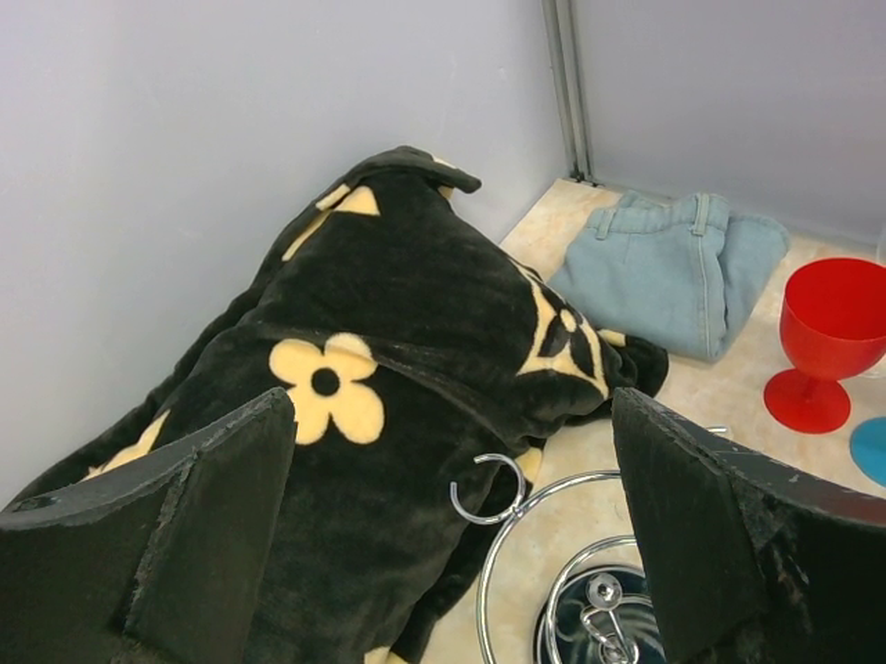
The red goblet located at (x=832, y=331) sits 43 centimeters from the gripper's fingertips.
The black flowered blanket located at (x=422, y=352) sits 31 centimeters from the gripper's fingertips.
